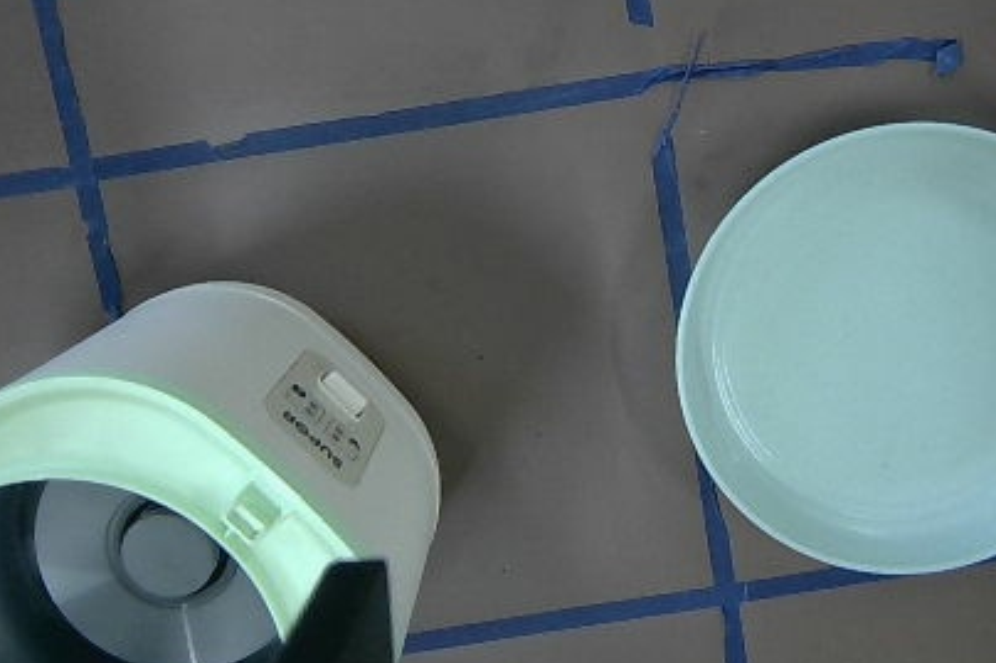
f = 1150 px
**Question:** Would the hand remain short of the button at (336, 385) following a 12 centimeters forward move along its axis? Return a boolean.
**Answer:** True

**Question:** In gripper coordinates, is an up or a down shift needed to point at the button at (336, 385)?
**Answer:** For pointing at the button at (336, 385), the required vertical shift in the gripper's frame is down.

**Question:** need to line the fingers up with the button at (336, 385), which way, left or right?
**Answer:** To center on the button at (336, 385), the arm must translate left.

